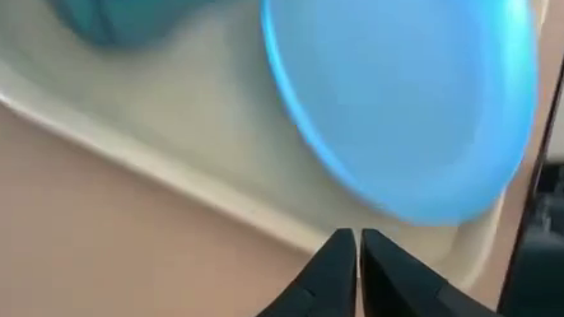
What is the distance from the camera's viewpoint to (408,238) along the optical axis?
288mm

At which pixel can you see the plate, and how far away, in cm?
(405,82), 28.9 cm

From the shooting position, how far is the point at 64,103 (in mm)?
197

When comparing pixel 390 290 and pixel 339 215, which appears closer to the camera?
pixel 390 290

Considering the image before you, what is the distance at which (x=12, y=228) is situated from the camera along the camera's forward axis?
192mm

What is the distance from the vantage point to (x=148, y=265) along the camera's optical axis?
215 millimetres

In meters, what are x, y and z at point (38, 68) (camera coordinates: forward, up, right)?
(0.193, 0.039, -0.106)

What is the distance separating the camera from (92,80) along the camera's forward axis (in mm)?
203

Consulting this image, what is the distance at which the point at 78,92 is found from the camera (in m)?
0.200

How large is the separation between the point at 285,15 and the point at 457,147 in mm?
163

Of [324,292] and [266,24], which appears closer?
[324,292]

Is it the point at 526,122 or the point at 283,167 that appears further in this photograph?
the point at 526,122

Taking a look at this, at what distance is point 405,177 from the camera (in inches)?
11.05

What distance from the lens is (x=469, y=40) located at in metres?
0.317

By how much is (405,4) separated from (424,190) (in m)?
0.133

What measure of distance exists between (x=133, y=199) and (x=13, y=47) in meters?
0.082

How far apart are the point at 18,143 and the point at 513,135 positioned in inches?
12.07

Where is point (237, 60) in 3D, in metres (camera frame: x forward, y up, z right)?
(0.234, 0.054, -0.024)
